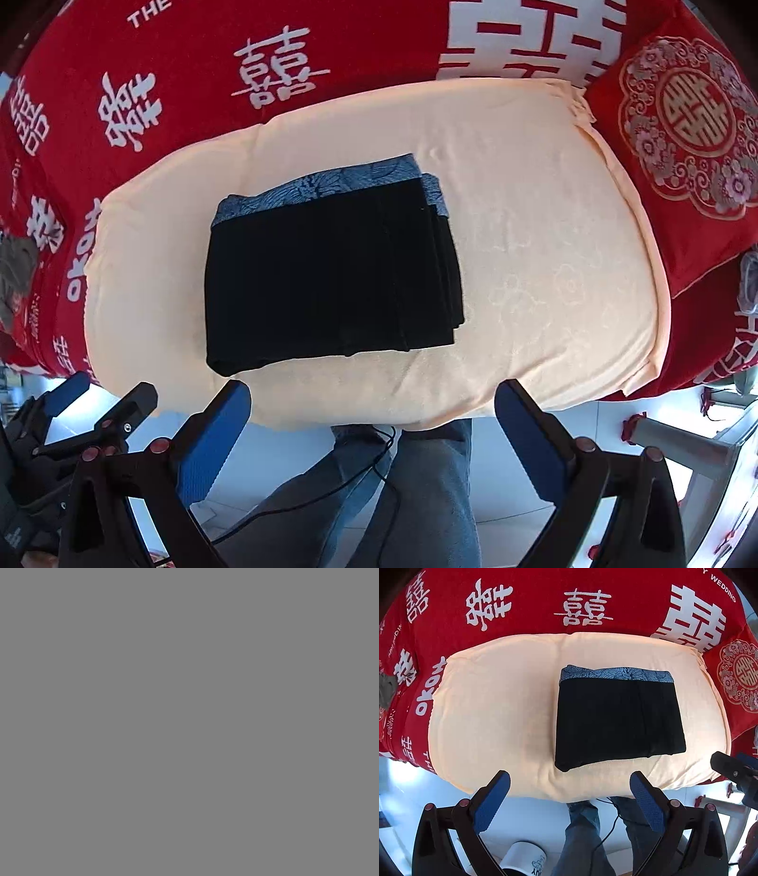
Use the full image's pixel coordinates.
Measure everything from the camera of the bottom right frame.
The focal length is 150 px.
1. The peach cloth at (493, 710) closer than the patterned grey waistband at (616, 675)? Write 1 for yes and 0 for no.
0
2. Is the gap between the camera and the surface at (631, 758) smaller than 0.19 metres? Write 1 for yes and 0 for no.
0
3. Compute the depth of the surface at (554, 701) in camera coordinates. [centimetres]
around 36.9 centimetres
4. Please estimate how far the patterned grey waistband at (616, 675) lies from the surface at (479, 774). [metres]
around 0.416 metres
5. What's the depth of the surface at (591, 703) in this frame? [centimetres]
around 27.8 centimetres
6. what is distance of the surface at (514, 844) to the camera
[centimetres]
around 62.5 centimetres
